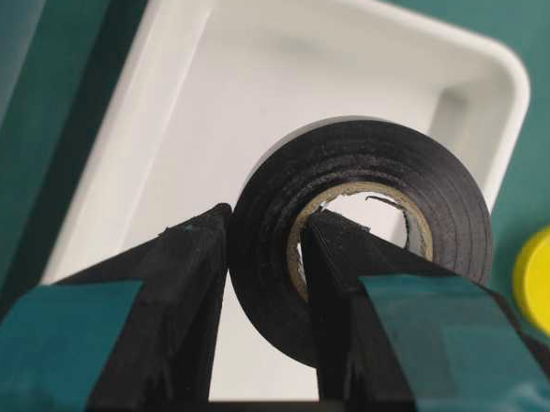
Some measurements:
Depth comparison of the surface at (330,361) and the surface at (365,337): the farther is the surface at (330,361).
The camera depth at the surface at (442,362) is 0.078 m.
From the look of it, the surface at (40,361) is 0.079 m from the camera.
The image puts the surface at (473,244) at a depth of 0.147 m.
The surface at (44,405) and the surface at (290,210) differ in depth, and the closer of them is the surface at (44,405).
